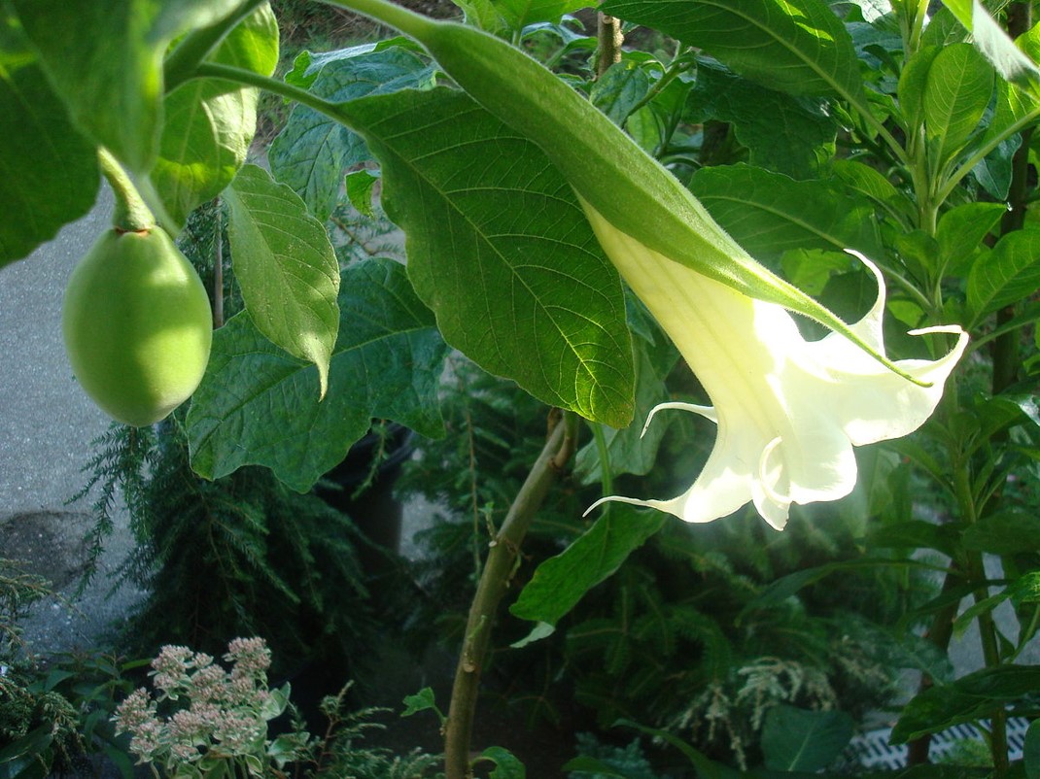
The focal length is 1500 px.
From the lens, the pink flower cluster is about 1.062 meters away.
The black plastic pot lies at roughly 1.581 meters from the camera.
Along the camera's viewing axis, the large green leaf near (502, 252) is 0.561 meters out.
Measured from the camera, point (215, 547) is 1.336 meters away.
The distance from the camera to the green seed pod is 0.501 meters.
